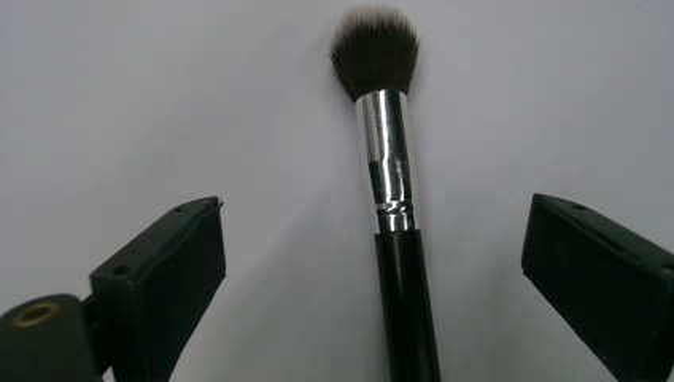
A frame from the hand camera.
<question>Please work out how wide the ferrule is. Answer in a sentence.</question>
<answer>For the ferrule, the width is 0.016 m.</answer>
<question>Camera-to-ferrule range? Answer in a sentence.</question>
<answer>The camera is separated from the ferrule by 0.124 m.</answer>
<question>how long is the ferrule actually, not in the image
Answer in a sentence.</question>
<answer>The estimated length of the ferrule is 0.050 m.</answer>
